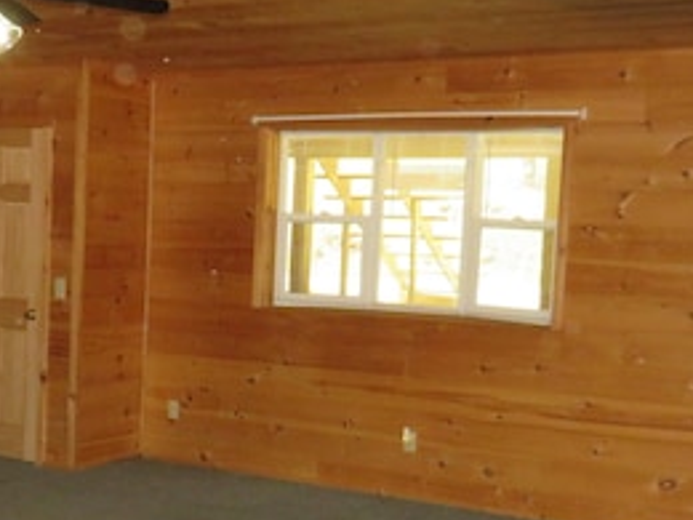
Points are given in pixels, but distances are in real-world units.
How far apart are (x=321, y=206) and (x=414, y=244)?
93cm

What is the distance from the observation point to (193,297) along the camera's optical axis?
23.4 feet

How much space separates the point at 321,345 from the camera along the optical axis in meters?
6.75

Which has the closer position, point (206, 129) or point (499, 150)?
point (206, 129)

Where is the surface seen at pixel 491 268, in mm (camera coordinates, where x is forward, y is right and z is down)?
(11931, 1440, 93)

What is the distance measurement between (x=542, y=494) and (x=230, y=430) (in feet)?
6.35

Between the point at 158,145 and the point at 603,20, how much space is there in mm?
3084

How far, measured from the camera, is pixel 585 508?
6030 mm

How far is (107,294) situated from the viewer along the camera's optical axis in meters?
6.99

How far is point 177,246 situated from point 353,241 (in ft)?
12.9

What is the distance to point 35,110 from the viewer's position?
689 centimetres

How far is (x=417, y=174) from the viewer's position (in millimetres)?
10845

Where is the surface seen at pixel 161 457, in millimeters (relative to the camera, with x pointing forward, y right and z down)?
(7194, -1163, 1239)

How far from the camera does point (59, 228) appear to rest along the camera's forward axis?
268 inches

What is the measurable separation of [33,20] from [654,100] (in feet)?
11.1

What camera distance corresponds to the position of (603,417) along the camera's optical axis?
19.7 feet

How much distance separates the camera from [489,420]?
20.6 feet

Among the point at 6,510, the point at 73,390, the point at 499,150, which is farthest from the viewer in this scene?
the point at 499,150

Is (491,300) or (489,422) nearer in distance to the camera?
(489,422)

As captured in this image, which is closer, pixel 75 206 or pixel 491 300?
pixel 75 206

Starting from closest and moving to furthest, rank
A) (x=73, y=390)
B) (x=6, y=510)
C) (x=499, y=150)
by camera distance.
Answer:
(x=6, y=510) → (x=73, y=390) → (x=499, y=150)

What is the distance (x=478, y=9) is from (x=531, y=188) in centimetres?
574

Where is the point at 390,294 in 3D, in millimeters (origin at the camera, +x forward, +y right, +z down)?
(11131, 403, 336)
